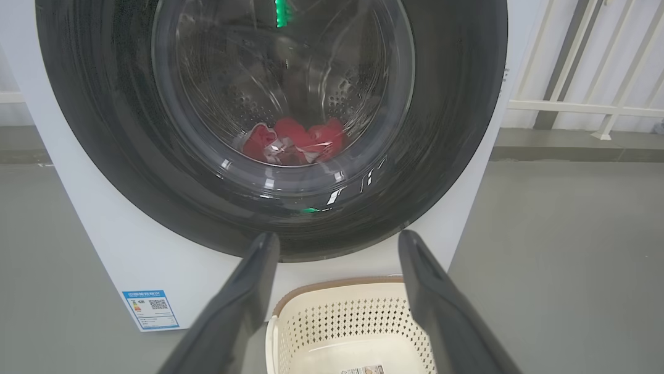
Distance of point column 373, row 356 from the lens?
21.8 in.
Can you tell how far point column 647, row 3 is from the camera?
46.2 in.
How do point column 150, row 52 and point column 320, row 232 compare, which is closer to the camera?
Point column 150, row 52.
